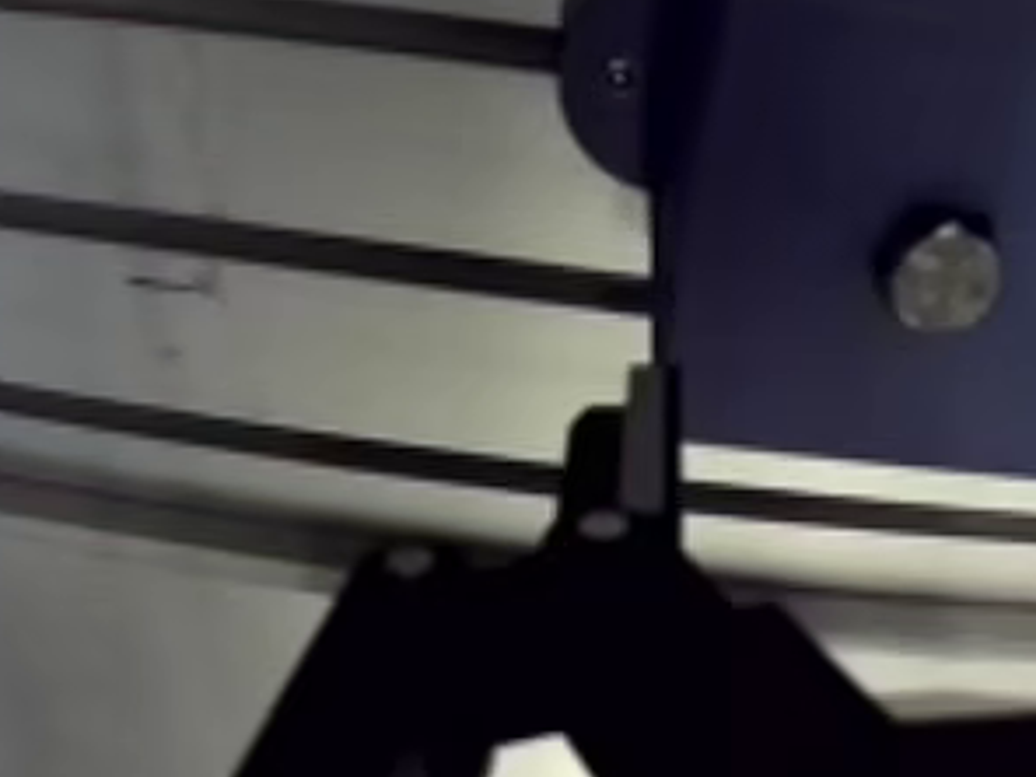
Operator: how far apart the dark blue block near (782,120) and the metallic bolt near (932,271)
(in cm)
Robot: Roughly 3.2 cm.
Operator: Across, is the metallic bolt near (932,271) bigger than 3.4 cm?
Robot: No.
Operator: I'm trying to figure out if the dark blue block near (782,120) or the slotted table near (82,120) is closer to the camera. Which?
Robot: The dark blue block.
